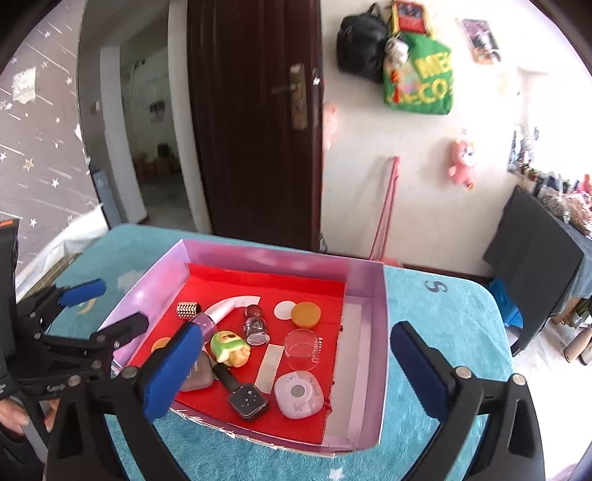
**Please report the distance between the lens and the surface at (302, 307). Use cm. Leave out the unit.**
28.9

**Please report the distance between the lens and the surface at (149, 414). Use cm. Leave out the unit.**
4.8

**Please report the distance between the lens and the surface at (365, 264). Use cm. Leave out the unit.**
29.3

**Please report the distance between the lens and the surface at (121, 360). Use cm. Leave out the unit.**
21.1

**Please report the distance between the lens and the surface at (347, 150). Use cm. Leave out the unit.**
111.4

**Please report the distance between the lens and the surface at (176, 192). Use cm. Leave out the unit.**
295.1

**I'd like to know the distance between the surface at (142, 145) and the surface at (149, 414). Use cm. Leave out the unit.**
527.9

